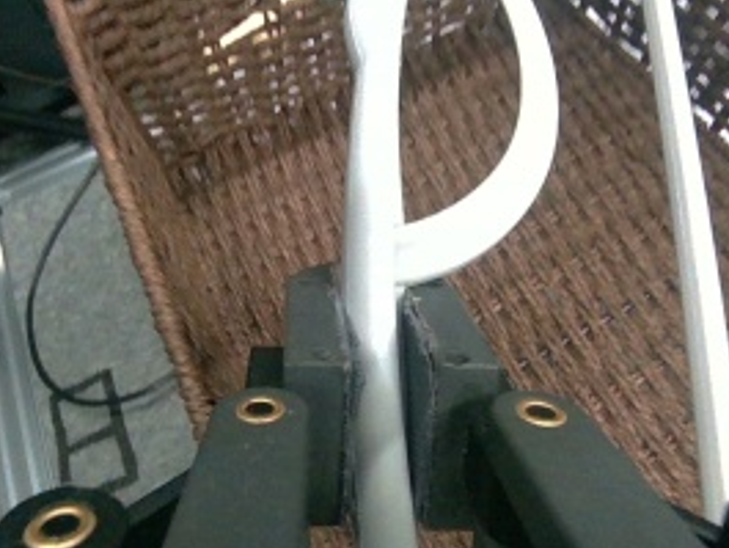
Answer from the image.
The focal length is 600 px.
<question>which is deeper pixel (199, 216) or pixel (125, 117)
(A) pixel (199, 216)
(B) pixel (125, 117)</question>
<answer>A</answer>
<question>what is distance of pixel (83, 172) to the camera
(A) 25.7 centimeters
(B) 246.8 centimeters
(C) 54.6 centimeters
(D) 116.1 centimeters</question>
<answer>D</answer>
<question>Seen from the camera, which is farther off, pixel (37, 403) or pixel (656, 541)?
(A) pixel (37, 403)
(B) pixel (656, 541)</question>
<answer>A</answer>
